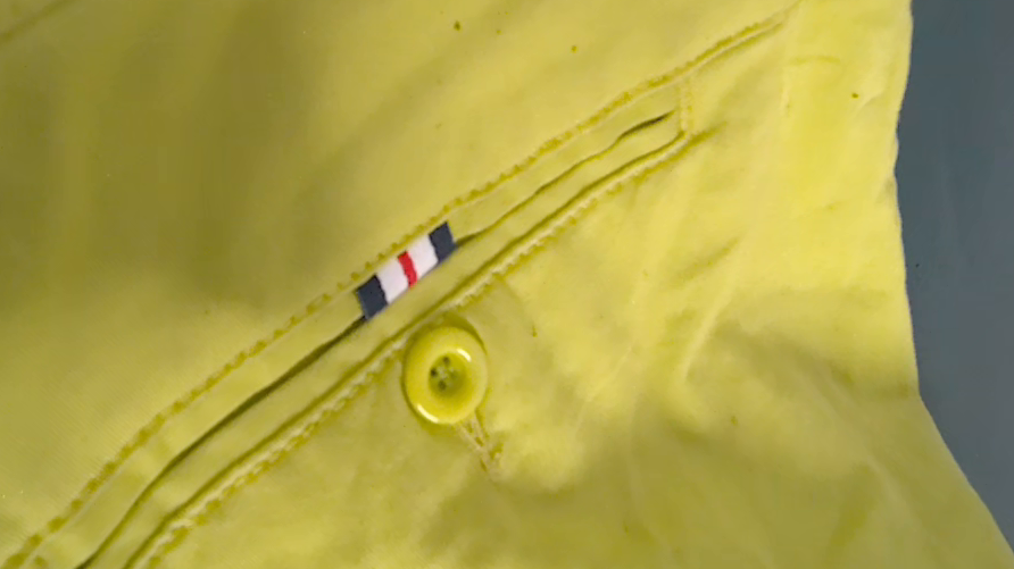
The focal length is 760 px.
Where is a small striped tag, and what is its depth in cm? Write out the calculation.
Location: (385, 286)
Endpoints: (360, 306), (451, 233)
Size in the image = √((451 - 360)² + (306 - 233)²) = 117 px
Real size ≈ 1.7 cm
Depth = focal length · real size / size in the image = 760 · 1.7 / 117 = 11.0 cm
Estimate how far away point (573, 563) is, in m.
0.133
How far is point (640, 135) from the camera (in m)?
0.132
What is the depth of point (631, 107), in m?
0.129
